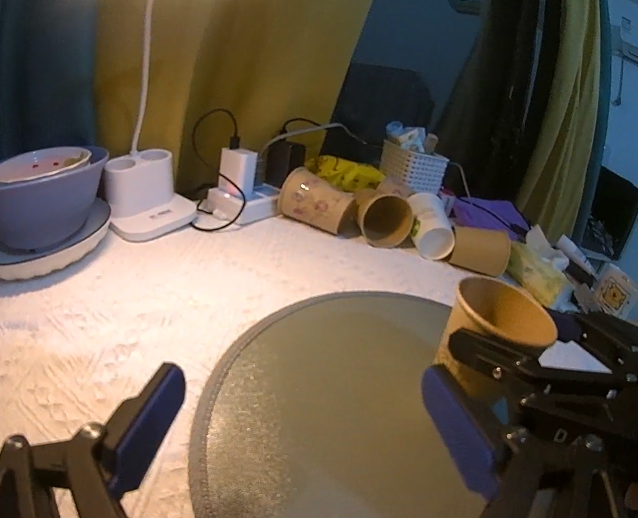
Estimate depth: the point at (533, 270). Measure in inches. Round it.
approximately 15in
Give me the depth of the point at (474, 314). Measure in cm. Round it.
approximately 15cm
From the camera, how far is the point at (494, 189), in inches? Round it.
approximately 41in
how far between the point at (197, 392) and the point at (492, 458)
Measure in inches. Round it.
approximately 6in
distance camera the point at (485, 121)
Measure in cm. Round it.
approximately 99cm
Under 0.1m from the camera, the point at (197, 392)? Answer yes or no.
no
